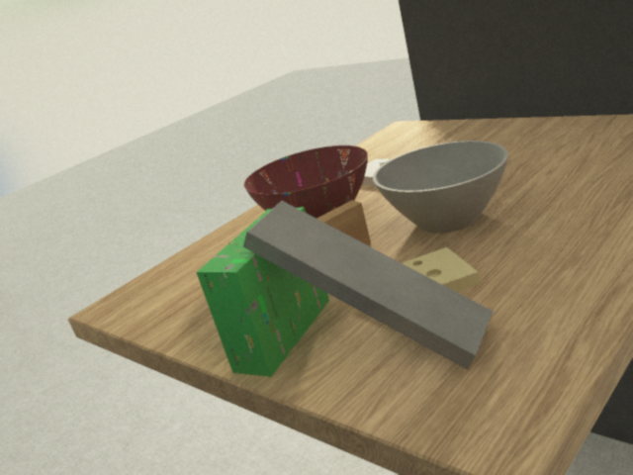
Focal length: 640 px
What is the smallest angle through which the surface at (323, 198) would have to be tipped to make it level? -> 64°
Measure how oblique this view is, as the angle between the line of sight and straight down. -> 67°
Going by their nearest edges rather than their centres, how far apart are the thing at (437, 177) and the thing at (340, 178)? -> 1.7 cm
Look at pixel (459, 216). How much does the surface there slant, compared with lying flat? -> 55°
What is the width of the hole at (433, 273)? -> 1.5 cm
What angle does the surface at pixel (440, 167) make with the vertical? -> 29°
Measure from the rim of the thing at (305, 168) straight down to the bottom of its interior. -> 7.7 cm
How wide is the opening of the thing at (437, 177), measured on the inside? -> 14.5 cm
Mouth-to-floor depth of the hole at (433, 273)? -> 0.5 cm
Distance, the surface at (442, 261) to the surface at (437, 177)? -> 18.5 cm
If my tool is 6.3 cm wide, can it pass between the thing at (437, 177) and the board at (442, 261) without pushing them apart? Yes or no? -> no
